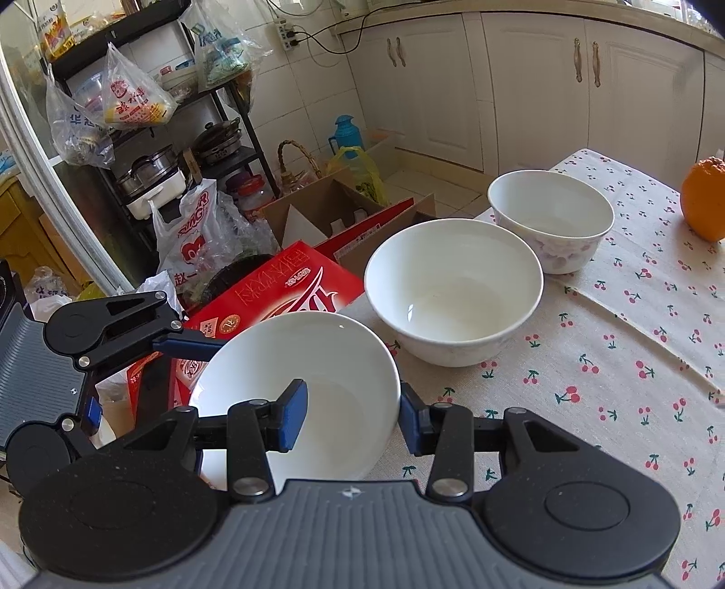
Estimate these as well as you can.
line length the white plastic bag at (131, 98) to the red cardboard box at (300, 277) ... 33.7 in
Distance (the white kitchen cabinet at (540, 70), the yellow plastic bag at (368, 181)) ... 29.6 in
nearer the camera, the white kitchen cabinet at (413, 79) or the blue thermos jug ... the white kitchen cabinet
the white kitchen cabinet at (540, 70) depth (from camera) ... 28.7 in
